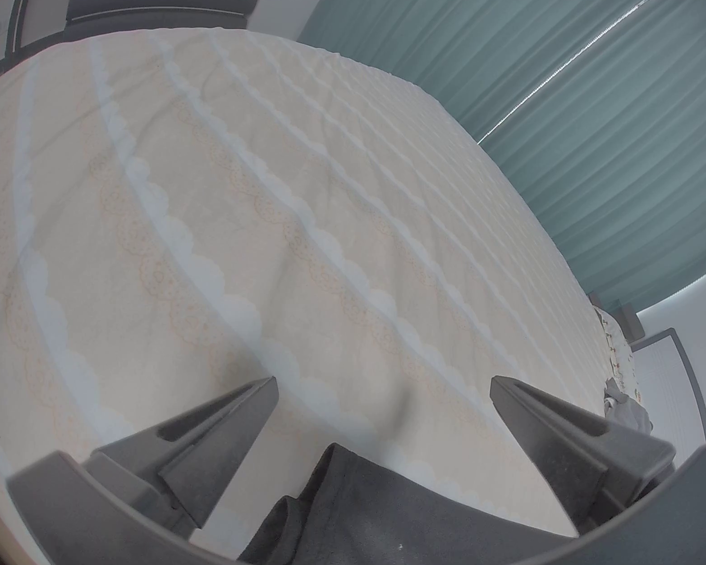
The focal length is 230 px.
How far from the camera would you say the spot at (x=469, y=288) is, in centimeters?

Looks like 24.2 cm.

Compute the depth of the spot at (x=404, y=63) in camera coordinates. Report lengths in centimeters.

Close to 110.2 cm.

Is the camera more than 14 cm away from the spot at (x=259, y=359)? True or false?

False.

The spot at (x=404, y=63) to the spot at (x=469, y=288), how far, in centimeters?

Looks like 164.8 cm.

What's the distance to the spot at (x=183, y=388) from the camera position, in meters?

Looks like 0.087 m.

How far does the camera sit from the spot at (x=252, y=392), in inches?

3.0 in from the camera.

